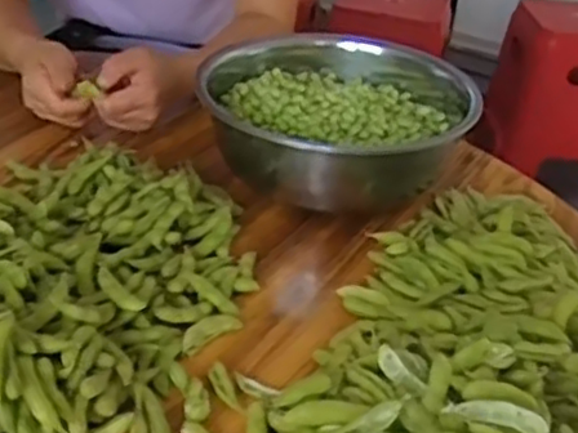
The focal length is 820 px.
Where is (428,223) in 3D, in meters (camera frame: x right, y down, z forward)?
(0.124, 0.006, 0.721)

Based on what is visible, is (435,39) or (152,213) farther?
(435,39)

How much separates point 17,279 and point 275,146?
24.5 centimetres

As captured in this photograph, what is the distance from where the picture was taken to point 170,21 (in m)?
1.06

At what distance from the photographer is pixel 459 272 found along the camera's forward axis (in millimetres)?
623

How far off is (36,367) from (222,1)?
678mm

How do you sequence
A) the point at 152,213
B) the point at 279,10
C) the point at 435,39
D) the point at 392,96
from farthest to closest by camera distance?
the point at 435,39 > the point at 279,10 > the point at 392,96 > the point at 152,213

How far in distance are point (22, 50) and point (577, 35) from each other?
1.59 metres

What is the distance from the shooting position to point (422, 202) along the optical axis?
0.77 metres

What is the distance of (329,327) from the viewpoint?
2.025ft

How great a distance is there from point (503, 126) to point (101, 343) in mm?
2183

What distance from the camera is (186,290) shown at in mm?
618

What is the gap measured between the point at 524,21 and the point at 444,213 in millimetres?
1670

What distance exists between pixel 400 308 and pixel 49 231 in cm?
27.5

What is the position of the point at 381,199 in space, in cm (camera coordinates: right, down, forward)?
(8.2, -1.6, 72.6)

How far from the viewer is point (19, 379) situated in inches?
18.44

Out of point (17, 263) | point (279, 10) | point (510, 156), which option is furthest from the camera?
point (510, 156)

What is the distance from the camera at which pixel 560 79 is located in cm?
215.1

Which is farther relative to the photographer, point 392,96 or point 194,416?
point 392,96

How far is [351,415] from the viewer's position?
46.7cm

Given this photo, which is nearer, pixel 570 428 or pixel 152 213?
pixel 570 428

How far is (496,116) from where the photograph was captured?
8.510 ft

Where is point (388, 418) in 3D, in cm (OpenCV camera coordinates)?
(5.7, 11.4, 46.1)
